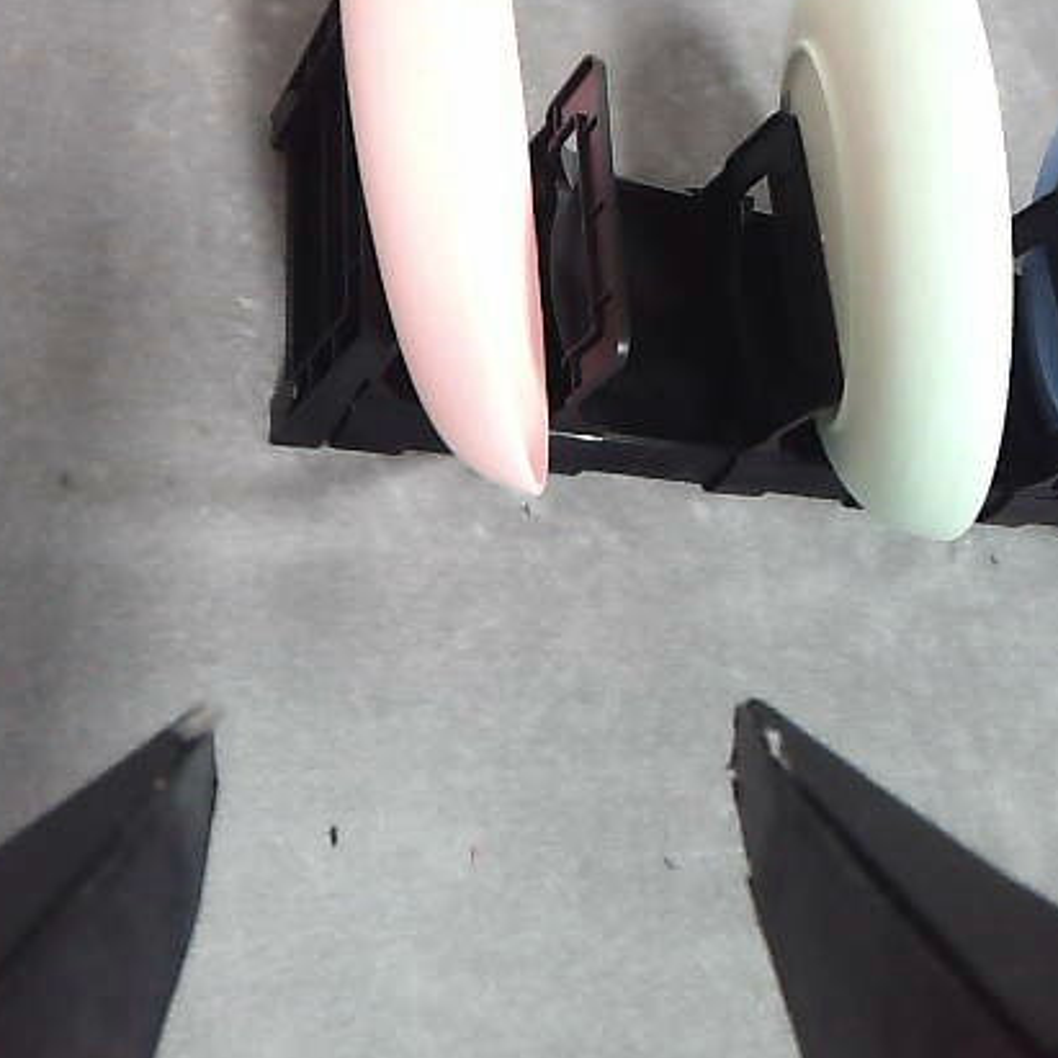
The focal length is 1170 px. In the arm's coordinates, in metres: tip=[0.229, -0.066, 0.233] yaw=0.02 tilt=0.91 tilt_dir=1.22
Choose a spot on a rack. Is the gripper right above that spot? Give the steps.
Rack: pixel (668, 333)
Going straight down, the gripper lands at: (130, 928)
Offset right in the image ≈ 0.164 m
Offset up in the image ≈ 0.210 m
Image right, in the arm's axes = (cos(yaw), sin(yaw)) = (cos(0.02), sin(0.02)) = (1.000, 0.020)
Image up, in the arm's axes = (-sin(yaw), cos(yaw)) = (-0.020, 1.000)
Move = offset right * image right + offset up * image up = 0.164 * (1.000, 0.020) + 0.210 * (-0.020, 1.000) = (0.160, 0.213) m
Goal = tip + move = (0.229, -0.066) + (0.160, 0.213) = (0.389, 0.147) m
Distance to move = sqrt(0.160^2 + 0.213^2) = 0.266 m
Lined up (within 0.02 m)? 0.266 >= 0.02, so no
